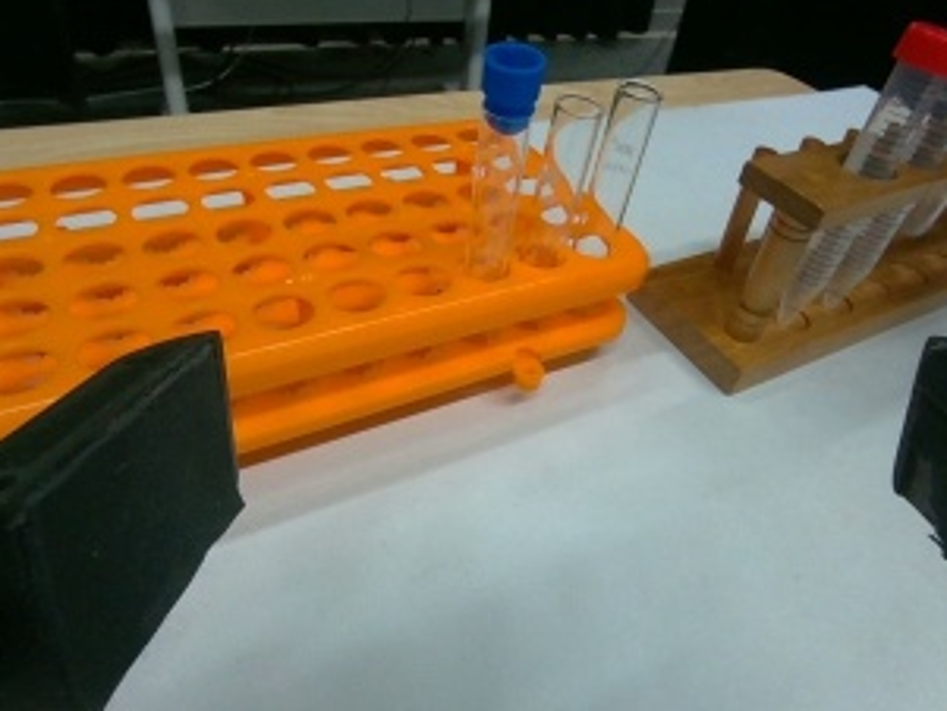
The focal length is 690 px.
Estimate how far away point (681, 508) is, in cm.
22.7
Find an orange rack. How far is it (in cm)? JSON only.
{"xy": [17, 275], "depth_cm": 20.7}
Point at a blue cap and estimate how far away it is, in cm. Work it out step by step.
Position in the image: (517, 61)
Edge pixels: (507, 118), (518, 43)
Size in the image = √((518 - 507)² + (118 - 43)²) = 76 px
Actual size ≈ 2.0 cm
Depth = focal length × actual size / size in the image = 690 × 2.0 / 76 = 18.2 cm
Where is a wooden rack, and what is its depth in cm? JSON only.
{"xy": [709, 294], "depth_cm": 29.7}
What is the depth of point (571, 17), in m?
2.396
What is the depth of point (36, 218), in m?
0.221
